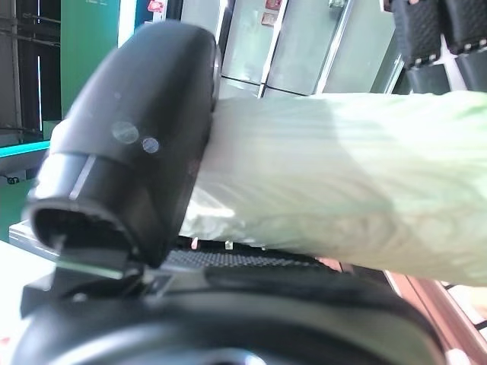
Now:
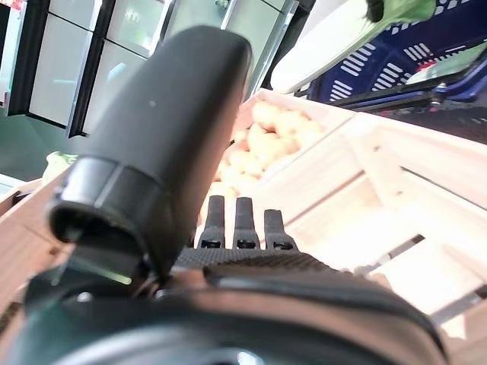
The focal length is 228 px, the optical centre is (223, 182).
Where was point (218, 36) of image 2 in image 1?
moved
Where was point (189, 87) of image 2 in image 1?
moved
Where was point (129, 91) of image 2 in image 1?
moved
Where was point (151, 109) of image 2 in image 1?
moved
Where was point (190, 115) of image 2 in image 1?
moved
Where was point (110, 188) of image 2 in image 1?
moved
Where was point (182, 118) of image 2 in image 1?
moved
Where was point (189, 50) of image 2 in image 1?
moved
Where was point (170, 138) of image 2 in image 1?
moved
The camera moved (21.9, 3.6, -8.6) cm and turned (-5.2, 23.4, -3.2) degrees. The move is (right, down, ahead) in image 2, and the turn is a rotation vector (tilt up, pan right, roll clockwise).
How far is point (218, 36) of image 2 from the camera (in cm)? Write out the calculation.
Same point in image 1: it moved, so can't triangulate
Depth ≈ 7.5 cm
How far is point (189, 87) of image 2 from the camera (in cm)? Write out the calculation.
Same point in image 1: it moved, so can't triangulate
Depth ≈ 6.3 cm
